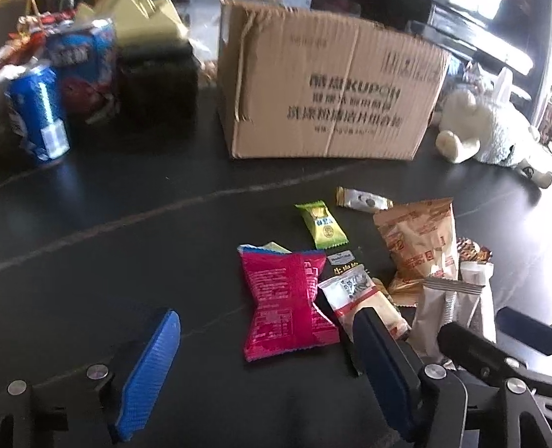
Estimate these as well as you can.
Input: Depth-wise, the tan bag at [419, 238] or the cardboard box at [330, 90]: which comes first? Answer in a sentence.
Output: The tan bag sits closer.
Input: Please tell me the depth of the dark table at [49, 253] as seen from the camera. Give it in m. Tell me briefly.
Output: Maybe 0.191m.
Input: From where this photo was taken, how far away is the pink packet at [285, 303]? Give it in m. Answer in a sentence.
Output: The camera is 0.167m from the pink packet at [285, 303].
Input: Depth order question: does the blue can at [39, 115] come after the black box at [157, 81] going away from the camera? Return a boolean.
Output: false
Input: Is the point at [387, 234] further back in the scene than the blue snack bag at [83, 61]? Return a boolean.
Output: false
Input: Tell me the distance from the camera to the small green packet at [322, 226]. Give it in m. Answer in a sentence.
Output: The depth is 0.242m.
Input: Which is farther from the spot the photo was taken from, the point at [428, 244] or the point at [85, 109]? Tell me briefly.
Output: The point at [85, 109], I'd say.
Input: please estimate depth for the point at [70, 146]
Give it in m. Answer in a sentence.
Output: The camera is 0.283m from the point at [70, 146].
